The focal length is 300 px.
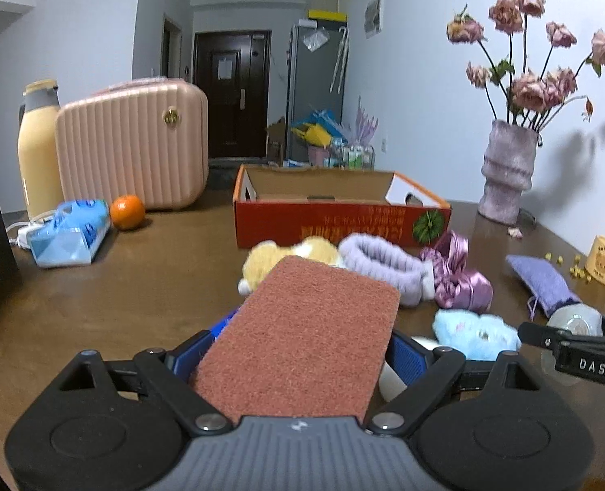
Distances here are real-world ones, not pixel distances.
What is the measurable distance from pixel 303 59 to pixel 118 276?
2.927 meters

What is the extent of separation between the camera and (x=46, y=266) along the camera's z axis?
32.3 centimetres

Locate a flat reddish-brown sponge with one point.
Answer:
(311, 325)

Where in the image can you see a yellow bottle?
(39, 150)

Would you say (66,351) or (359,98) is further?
(359,98)

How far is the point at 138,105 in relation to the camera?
0.420 meters

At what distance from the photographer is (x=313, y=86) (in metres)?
2.713

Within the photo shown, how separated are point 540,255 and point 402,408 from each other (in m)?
0.603

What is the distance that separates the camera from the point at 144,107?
16.65 inches

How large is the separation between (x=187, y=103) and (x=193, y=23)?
15.054 feet

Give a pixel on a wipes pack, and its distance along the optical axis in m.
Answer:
(71,236), 0.322 m

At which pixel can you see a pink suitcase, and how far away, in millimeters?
(132, 143), 446 millimeters

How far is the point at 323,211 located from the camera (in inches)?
15.65

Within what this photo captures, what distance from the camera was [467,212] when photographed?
2.130 feet

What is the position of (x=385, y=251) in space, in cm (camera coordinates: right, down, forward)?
(8.9, 0.6, 31.7)

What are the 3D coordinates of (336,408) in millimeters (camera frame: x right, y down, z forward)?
(12, 57, 96)

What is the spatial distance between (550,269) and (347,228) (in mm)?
318

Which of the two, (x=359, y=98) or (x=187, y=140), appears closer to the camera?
(x=187, y=140)

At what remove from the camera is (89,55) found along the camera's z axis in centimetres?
180.3

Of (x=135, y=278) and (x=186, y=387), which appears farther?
(x=135, y=278)

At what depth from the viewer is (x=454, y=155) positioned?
1137mm
